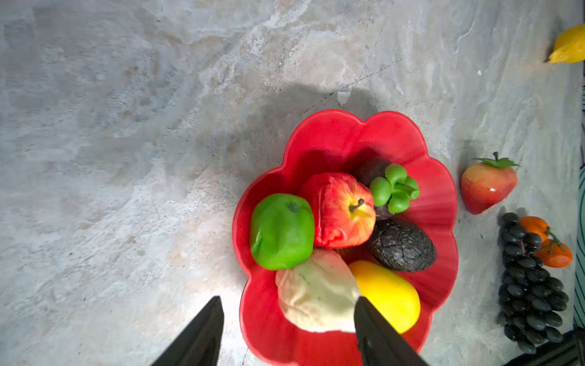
Suppose an object were set at the exact midpoint of the green fruit at pixel (282, 231) and the dark round fruit at pixel (394, 188). Would it show up left of the green fruit at pixel (282, 231) in the image?
Answer:
no
Which way, right or left, would the green fruit at pixel (282, 231) travel in the picture if someone kicked it straight at the yellow lemon?
Answer:
right
Which of the green fruit at pixel (282, 231) or the beige pear has the larger y coordinate if y increases downward in the image?
Answer:
the beige pear
